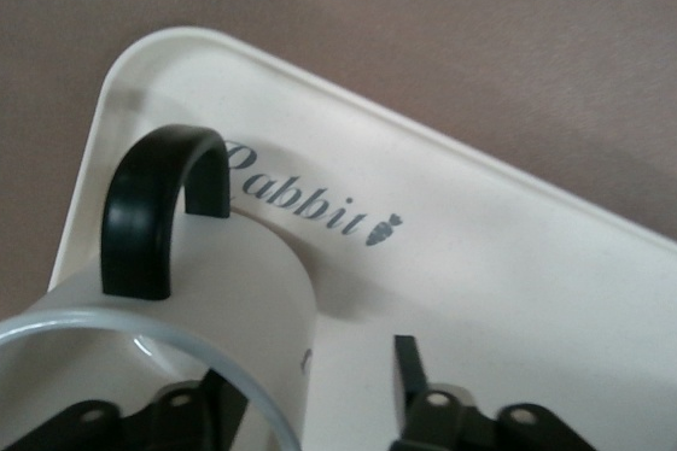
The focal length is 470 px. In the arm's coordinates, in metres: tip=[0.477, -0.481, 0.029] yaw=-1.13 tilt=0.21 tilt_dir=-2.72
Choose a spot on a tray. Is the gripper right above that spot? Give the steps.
Tray: pixel (538, 265)
Going straight down, the gripper lands at: (325, 325)
Offset right in the picture ≈ 0.086 m
Offset up in the picture ≈ 0.027 m
Picture right, in the arm's axes = (cos(yaw), sin(yaw)) = (cos(-1.13), sin(-1.13)) = (0.427, -0.904)
Picture up, in the arm's axes = (-sin(yaw), cos(yaw)) = (0.904, 0.427)
Move = offset right × picture right + offset up × picture up = 0.086 × (0.427, -0.904) + 0.027 × (0.904, 0.427) = (0.061, -0.066) m
Goal = tip + move = (0.477, -0.481) + (0.061, -0.066) = (0.538, -0.547) m
Distance to move = √(0.061² + (-0.066)²) = 0.090 m
Lined up (within 0.02 m)? 0.090 ≥ 0.02, so no
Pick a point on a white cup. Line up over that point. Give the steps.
White cup: pixel (244, 297)
Going straight down, the gripper lands at: (325, 325)
Offset right in the picture ≈ -0.018 m
Offset up in the picture ≈ 0.045 m
Picture right, in the arm's axes = (cos(yaw), sin(yaw)) = (cos(-1.13), sin(-1.13)) = (0.427, -0.904)
Picture up, in the arm's axes = (-sin(yaw), cos(yaw)) = (0.904, 0.427)
Move = offset right × picture right + offset up × picture up = -0.018 × (0.427, -0.904) + 0.045 × (0.904, 0.427) = (0.033, 0.035) m
Goal = tip + move = (0.477, -0.481) + (0.033, 0.035) = (0.510, -0.446) m
Distance to move = √(0.033² + 0.035²) = 0.048 m
Already lined up (within 0.02 m)? 0.048 ≥ 0.02, so no
